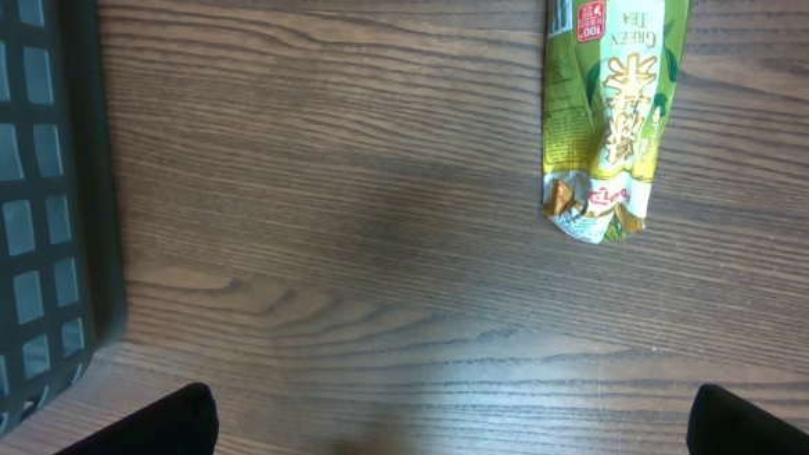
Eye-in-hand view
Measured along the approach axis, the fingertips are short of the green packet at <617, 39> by 13.6 centimetres.
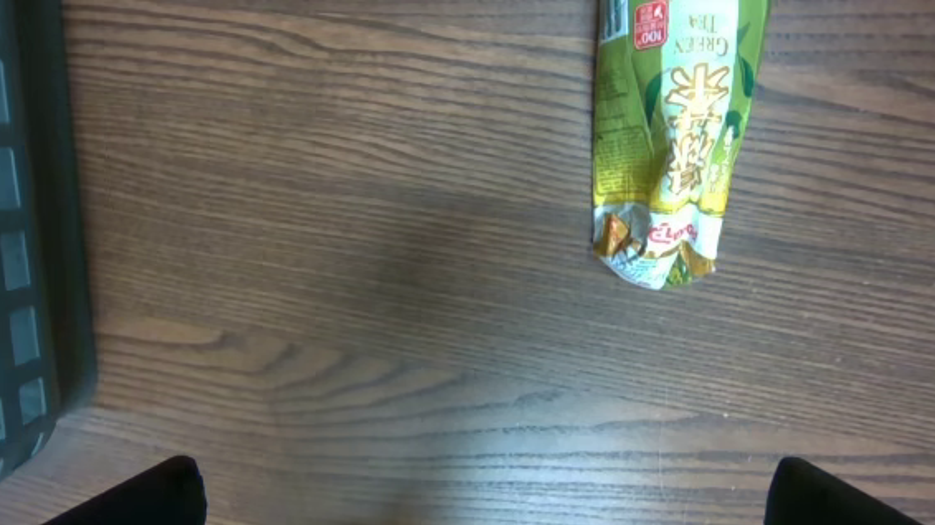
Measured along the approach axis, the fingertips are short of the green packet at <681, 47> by 13.5 centimetres.
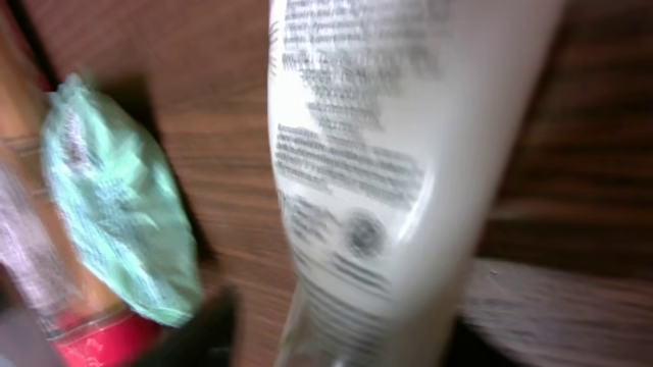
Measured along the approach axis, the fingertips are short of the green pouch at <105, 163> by 6.4 centimetres.
